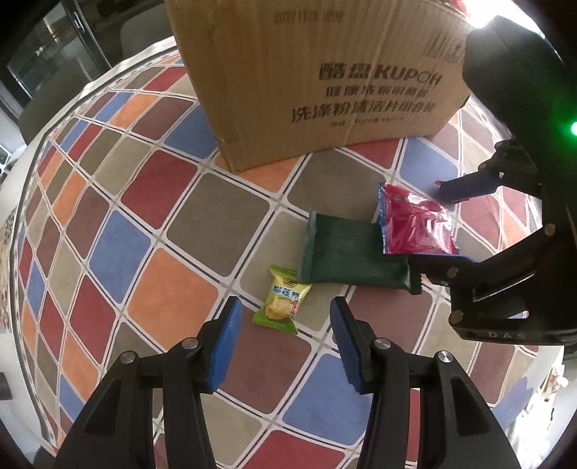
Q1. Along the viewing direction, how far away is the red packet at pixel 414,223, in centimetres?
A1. It's roughly 13.9 centimetres from the lens.

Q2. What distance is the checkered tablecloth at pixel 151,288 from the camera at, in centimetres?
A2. Approximately 15.4 centimetres.

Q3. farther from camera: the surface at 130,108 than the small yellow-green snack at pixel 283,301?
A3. Yes.

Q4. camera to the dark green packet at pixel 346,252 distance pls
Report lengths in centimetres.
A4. Its depth is about 14.8 centimetres.

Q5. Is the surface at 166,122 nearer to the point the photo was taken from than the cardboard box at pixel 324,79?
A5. No.

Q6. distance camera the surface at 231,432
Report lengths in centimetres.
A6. Its depth is about 12.5 centimetres.

